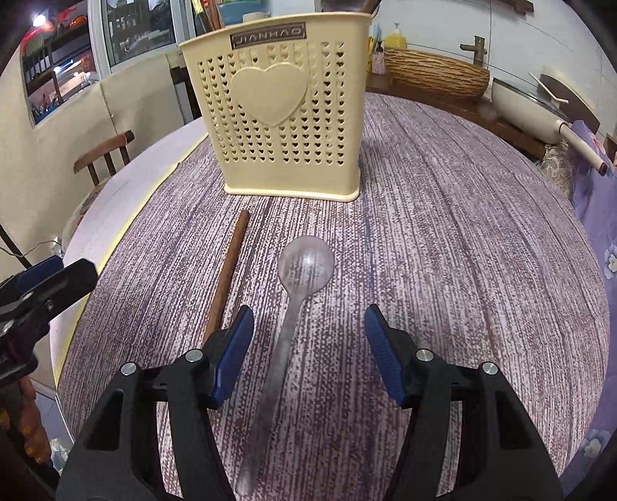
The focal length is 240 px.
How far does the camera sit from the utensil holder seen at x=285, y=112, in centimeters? 14.9 centimeters
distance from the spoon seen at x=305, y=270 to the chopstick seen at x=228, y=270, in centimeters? 5.4 centimeters
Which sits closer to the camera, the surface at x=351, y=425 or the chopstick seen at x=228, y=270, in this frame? The surface at x=351, y=425
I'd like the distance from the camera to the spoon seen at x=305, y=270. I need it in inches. 6.2 inches
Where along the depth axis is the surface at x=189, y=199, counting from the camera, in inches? 8.8 inches
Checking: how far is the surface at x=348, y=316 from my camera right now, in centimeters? 13.4 centimeters
